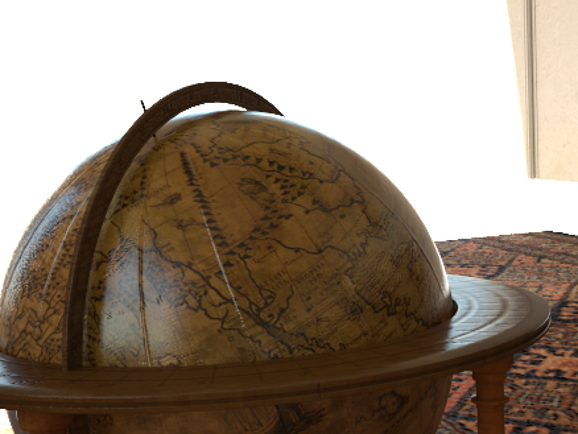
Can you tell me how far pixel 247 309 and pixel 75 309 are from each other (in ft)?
0.93

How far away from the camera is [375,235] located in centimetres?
206

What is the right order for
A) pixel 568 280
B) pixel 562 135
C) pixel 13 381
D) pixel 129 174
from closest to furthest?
1. pixel 13 381
2. pixel 129 174
3. pixel 568 280
4. pixel 562 135

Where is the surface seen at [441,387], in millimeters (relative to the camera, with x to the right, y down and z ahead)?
(285, 317, 2161)

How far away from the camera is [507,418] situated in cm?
491

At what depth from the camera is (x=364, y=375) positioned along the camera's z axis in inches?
69.4

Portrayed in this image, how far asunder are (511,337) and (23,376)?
2.67 ft

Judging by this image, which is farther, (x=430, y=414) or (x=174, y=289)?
(x=430, y=414)

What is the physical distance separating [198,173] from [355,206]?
0.28 meters

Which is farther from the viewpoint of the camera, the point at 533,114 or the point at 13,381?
the point at 533,114

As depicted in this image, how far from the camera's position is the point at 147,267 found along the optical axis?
1.94 m

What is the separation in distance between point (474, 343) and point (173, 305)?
0.50 m

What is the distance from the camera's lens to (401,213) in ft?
7.13

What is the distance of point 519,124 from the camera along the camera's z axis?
772 inches

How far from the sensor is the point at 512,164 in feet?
65.4

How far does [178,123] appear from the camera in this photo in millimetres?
2189

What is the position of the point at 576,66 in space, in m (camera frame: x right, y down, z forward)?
(4.33, -2.25, 17.86)

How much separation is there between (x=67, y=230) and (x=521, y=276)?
7128 mm

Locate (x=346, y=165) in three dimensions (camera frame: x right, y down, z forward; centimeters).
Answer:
(10, -9, 215)

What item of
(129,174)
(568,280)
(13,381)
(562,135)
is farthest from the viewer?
(562,135)

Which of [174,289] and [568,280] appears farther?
[568,280]

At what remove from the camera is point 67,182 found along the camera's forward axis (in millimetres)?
2171

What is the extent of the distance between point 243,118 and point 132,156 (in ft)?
0.80
